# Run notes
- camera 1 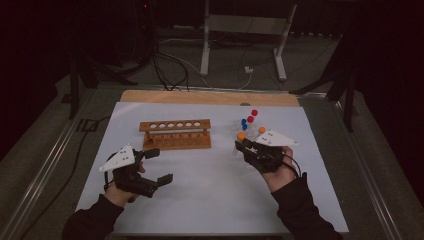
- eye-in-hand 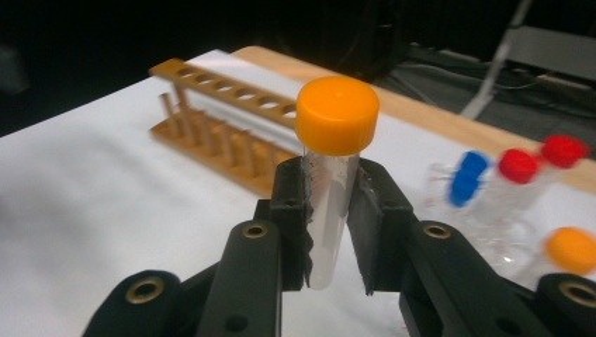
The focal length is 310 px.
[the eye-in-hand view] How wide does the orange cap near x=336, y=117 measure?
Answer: About 0.7 in
